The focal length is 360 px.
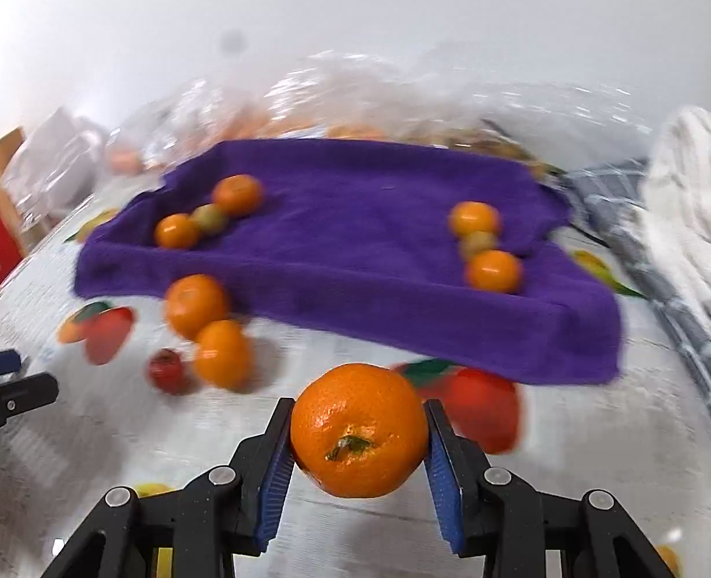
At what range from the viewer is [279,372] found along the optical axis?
18.4 cm

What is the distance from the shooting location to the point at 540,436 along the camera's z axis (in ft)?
0.485

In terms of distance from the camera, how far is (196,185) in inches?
12.76

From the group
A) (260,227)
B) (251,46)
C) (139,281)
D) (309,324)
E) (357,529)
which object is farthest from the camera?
(251,46)

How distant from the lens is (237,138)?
386 mm

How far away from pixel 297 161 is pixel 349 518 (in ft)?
1.066

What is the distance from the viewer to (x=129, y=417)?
0.161 meters

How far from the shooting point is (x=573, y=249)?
0.264 m

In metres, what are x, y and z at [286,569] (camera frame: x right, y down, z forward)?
(-0.028, 0.111, 0.109)

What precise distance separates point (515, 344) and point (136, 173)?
0.497 m

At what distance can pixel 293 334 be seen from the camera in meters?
0.202

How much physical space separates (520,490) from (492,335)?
0.114m

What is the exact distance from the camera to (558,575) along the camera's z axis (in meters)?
0.095

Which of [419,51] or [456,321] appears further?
[419,51]

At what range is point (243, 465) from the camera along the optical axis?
7.7 centimetres

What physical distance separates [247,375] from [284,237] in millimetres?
121

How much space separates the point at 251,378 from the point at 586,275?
0.202 m

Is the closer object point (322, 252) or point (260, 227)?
point (322, 252)

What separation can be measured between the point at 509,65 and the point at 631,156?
0.572 feet

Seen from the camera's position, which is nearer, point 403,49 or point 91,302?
point 91,302

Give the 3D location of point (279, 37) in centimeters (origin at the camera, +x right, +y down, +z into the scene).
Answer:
(-10.4, -34.8, 39.4)

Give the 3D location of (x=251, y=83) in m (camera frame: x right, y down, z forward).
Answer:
(-0.150, -0.300, 0.440)

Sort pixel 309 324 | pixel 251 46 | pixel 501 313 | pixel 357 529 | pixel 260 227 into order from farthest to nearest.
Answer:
pixel 251 46 → pixel 260 227 → pixel 309 324 → pixel 501 313 → pixel 357 529
